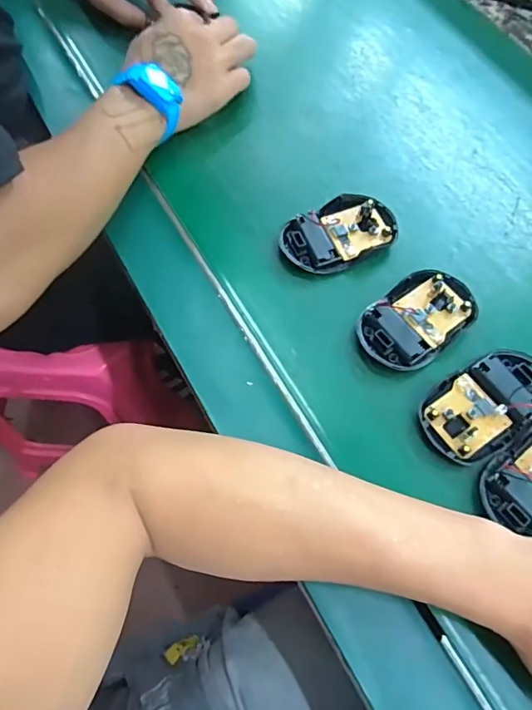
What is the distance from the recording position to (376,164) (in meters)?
0.451

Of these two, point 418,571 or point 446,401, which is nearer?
point 418,571

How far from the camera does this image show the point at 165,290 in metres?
0.396

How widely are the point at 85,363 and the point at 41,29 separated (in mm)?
377

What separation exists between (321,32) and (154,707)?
0.655 meters

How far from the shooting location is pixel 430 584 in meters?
0.259

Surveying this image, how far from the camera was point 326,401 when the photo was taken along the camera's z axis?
398 mm

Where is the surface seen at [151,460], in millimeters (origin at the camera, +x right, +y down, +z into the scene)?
(-62, 57, 277)

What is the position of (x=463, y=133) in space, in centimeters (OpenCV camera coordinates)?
(18.3, -20.5, 47.0)

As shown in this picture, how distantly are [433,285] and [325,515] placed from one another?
0.204 metres

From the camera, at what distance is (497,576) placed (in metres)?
0.257

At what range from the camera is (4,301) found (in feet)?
1.030

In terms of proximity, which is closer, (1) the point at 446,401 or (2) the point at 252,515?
(2) the point at 252,515

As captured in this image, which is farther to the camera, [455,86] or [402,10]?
[402,10]

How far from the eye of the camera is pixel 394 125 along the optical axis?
0.472 metres

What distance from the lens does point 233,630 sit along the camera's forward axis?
0.450 meters

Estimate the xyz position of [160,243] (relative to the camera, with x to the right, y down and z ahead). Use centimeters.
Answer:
(-8.5, -9.1, 41.1)

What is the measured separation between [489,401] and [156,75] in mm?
353

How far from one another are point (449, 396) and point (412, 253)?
129mm

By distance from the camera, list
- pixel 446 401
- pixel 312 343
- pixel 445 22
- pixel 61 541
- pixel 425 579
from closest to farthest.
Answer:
pixel 61 541 → pixel 425 579 → pixel 446 401 → pixel 312 343 → pixel 445 22

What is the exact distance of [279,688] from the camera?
0.410m

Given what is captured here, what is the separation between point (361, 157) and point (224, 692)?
472 millimetres

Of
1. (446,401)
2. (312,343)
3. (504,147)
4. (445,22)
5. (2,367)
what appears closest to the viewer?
(446,401)
